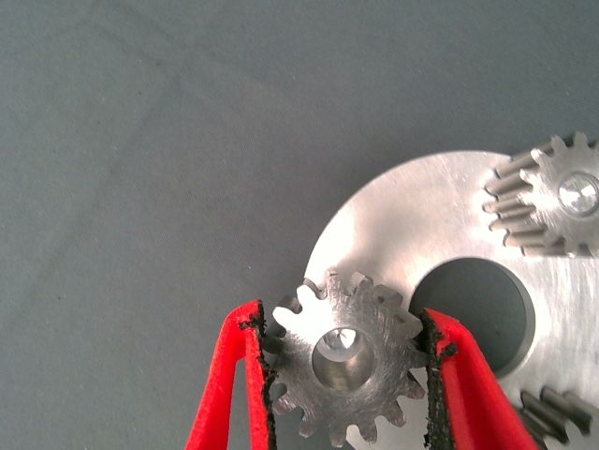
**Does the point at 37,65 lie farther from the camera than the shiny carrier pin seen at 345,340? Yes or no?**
Yes.

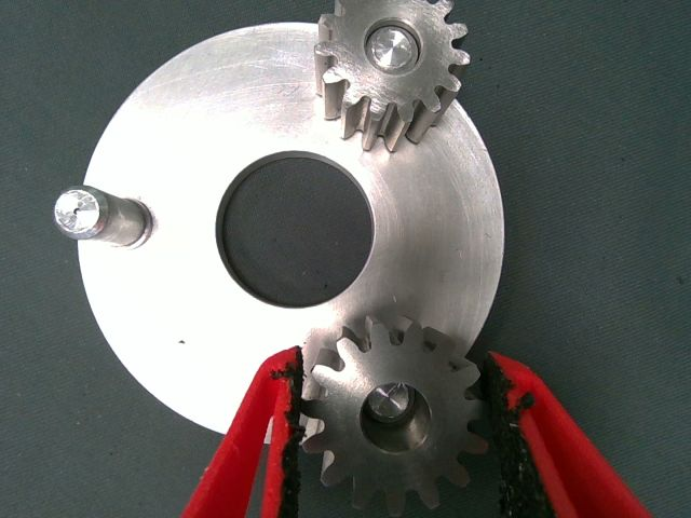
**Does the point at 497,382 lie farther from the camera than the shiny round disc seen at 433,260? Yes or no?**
No.

